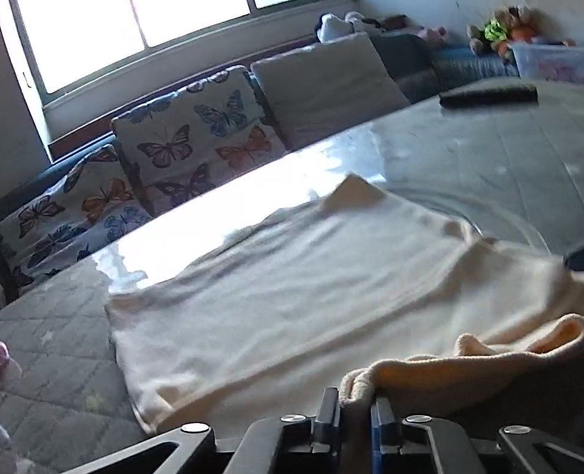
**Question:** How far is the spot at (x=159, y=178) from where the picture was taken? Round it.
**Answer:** 177 cm

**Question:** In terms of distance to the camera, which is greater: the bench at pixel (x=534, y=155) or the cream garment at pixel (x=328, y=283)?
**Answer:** the bench

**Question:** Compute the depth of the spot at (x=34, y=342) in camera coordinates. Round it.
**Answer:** 42 cm

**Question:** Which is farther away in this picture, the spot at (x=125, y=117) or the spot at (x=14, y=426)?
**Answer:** the spot at (x=125, y=117)

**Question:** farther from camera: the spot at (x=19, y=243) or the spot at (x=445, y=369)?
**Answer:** the spot at (x=19, y=243)

